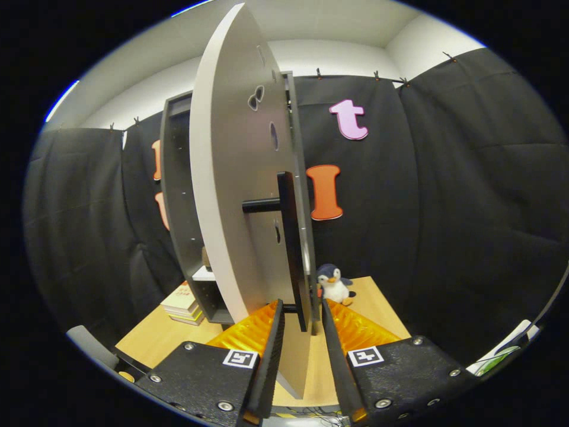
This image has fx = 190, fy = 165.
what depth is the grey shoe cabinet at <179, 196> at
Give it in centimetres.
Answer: 53.2 cm
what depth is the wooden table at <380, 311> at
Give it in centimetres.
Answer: 53.7 cm
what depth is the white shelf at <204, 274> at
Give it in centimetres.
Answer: 51.5 cm
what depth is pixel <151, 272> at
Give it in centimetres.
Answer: 103.9 cm
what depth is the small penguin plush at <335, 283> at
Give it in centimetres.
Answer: 63.3 cm
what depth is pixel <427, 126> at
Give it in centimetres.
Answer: 72.5 cm
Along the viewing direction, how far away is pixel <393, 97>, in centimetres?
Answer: 76.4 cm
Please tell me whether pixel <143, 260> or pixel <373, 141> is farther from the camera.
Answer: pixel <143, 260>
